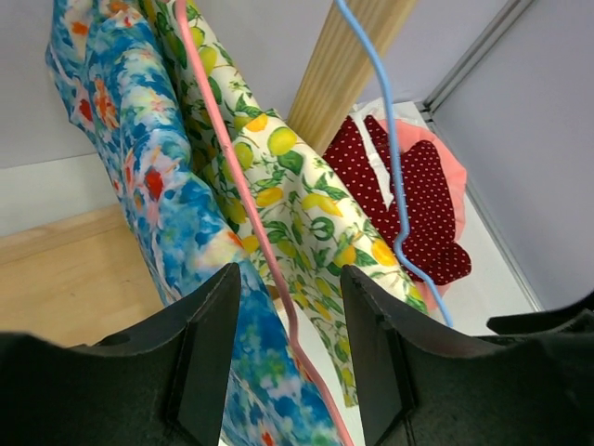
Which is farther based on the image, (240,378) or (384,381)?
(240,378)

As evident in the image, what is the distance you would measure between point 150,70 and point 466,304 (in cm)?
64.7

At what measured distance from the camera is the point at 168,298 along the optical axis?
0.237 m

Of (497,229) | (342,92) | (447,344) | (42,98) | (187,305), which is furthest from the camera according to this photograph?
(497,229)

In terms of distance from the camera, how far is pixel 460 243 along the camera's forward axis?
728 millimetres

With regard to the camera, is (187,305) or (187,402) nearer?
(187,402)

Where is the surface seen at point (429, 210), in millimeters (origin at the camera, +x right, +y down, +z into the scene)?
(196, -24, 542)

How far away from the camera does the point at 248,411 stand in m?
0.208

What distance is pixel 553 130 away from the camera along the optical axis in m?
0.668

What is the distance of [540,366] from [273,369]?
0.552ft

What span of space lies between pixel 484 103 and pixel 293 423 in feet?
2.632

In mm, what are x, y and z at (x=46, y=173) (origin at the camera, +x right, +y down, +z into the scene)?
(-397, -84, 564)

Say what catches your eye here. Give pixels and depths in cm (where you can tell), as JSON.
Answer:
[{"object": "lemon skirt", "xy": [306, 204], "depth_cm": 25.9}, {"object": "blue skirt", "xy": [138, 158], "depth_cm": 22.8}, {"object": "pink hanger", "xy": [241, 187]}, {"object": "blue hanger", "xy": [394, 166]}]

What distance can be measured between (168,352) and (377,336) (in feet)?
0.163

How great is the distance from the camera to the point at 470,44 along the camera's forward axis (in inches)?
28.87

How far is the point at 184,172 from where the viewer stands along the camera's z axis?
8.81 inches

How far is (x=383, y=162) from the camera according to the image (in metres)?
0.510

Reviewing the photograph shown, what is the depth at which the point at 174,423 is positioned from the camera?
69 mm
